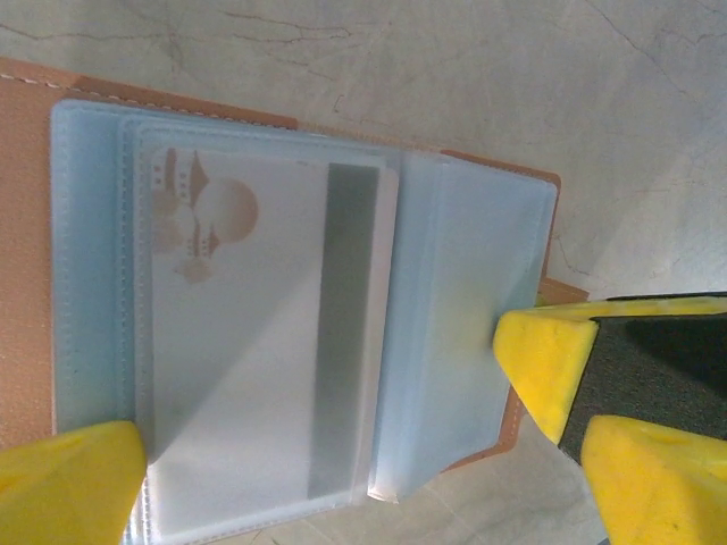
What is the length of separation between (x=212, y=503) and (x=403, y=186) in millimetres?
87

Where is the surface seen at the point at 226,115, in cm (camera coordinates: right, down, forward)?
(-2.9, -3.5, 9.9)

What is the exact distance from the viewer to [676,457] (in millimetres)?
71

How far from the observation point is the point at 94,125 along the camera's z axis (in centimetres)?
7.9

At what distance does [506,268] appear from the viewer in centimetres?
13.9

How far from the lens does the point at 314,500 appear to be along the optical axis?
11.5 cm

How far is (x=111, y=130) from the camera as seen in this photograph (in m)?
0.080

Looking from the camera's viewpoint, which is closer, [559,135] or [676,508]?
[676,508]

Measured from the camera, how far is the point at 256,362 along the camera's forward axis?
9.8cm

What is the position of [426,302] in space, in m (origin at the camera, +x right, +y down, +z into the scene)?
(0.019, 0.008, 0.120)

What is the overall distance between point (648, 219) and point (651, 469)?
0.161m

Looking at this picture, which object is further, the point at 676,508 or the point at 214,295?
the point at 214,295

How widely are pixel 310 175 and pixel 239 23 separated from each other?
0.122 ft

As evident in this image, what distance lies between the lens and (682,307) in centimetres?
11.7

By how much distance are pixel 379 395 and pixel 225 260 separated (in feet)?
0.194

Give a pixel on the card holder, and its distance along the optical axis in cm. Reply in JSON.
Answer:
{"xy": [23, 228], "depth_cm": 8.3}

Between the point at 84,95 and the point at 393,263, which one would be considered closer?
the point at 84,95

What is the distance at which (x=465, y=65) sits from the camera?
0.131 meters
